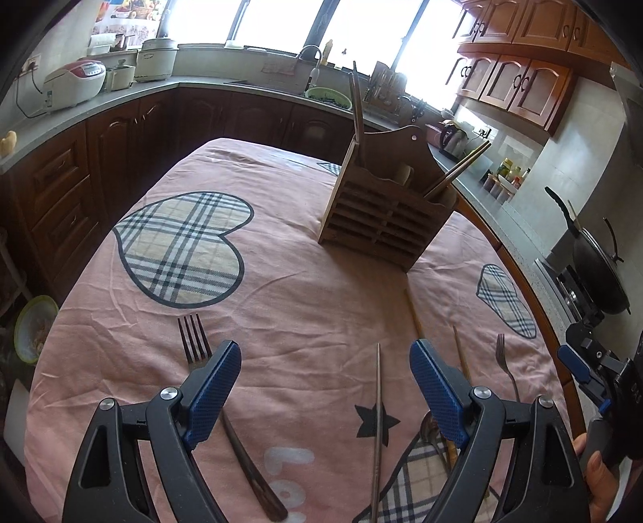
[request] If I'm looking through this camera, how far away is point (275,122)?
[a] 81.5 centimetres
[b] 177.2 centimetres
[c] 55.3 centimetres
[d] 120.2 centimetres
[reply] [d]
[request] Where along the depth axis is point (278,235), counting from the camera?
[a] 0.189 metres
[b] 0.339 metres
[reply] [b]
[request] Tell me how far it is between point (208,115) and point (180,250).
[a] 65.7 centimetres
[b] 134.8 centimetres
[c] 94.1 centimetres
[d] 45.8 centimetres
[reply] [b]
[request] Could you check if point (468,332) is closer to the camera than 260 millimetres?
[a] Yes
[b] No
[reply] [b]
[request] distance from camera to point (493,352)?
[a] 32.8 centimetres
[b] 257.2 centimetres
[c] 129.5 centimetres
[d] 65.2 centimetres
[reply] [a]
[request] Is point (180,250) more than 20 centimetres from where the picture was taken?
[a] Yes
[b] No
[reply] [a]
